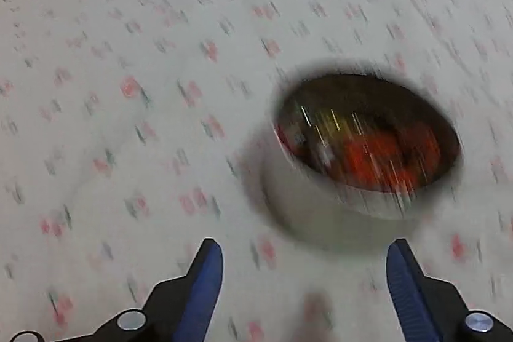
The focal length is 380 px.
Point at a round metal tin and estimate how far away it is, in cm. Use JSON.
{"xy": [353, 207], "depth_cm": 15.3}
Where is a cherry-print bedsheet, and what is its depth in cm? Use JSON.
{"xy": [58, 133], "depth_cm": 18.8}
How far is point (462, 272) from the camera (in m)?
0.18
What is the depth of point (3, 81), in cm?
20.3
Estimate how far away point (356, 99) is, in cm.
21.4
